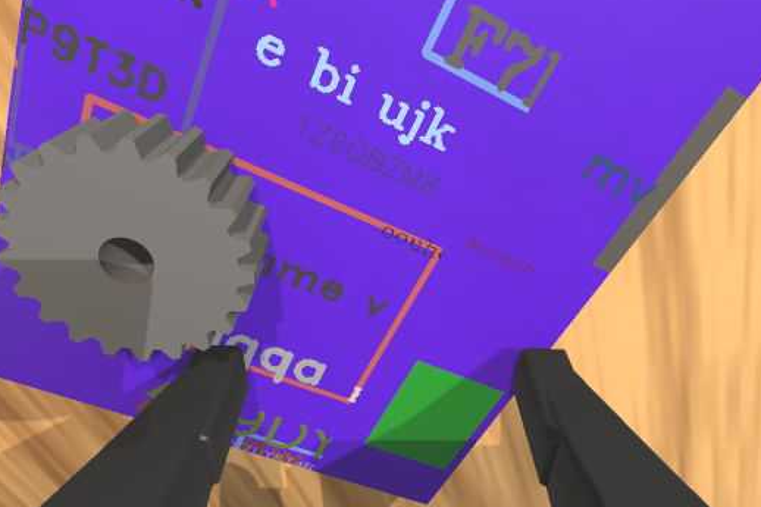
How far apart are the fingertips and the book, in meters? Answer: I'd put it at 0.049 m.
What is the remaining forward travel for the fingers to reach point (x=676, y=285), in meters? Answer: 0.015 m from the fingertips.
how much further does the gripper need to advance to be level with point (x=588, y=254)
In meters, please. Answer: I'd say 0.005 m.
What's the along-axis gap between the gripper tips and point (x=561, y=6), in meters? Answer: Looks like 0.006 m.
